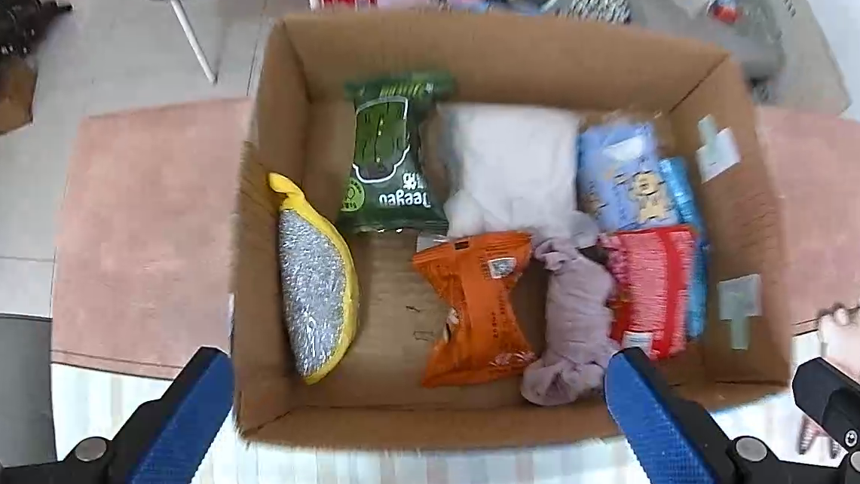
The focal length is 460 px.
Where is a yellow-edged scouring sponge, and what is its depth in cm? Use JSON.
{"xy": [315, 281], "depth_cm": 27.7}
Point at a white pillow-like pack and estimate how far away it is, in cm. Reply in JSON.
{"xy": [509, 164], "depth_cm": 29.9}
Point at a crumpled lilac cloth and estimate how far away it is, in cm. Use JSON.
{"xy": [573, 323], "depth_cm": 28.1}
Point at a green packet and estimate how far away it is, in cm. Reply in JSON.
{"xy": [393, 157], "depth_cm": 29.6}
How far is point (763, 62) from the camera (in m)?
0.77
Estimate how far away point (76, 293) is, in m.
0.32
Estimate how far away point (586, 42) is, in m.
0.29
